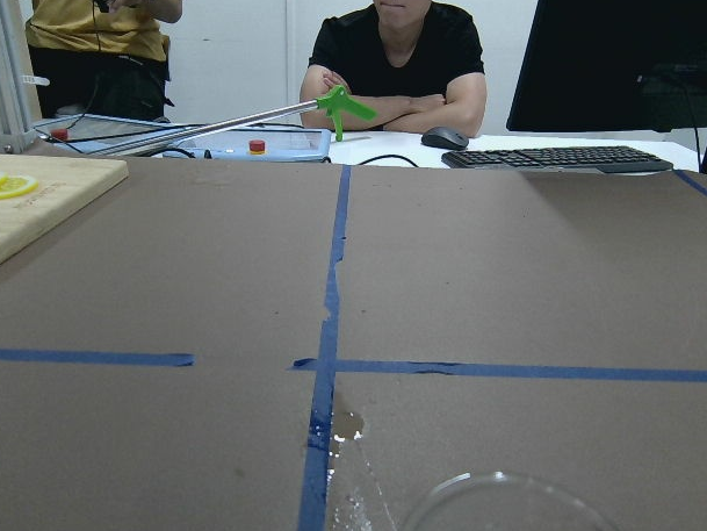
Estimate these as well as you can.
Need to know the nearer one: point (372, 119) or point (304, 221).
Answer: point (304, 221)
please estimate depth for point (662, 460)
Use meters.
Answer: 0.238
Along the viewing direction, how far away is point (316, 274) (meters)?
Answer: 0.388
